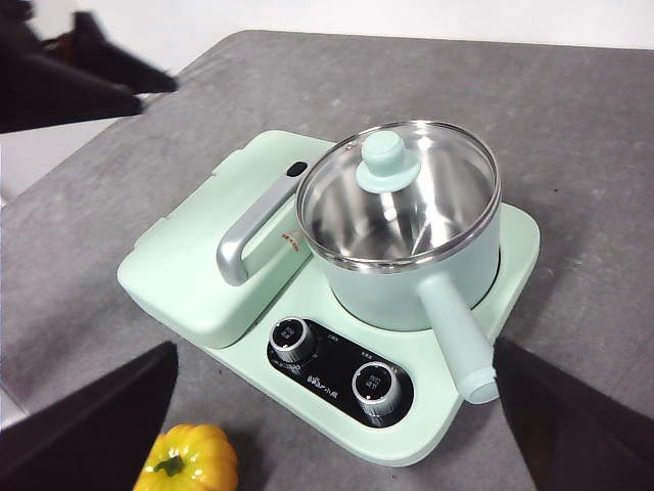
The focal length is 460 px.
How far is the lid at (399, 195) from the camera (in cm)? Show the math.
Actual size ≈ 15.2 cm
Edges: (303, 228), (494, 164)
Size in pixels = √((494 - 303)² + (228 - 164)²) = 201 px
Depth = focal length · actual size / size in pixels = 460 · 15.2 / 201 = 34.8 cm
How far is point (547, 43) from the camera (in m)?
0.689
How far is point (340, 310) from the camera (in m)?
0.405
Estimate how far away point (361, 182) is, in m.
0.342
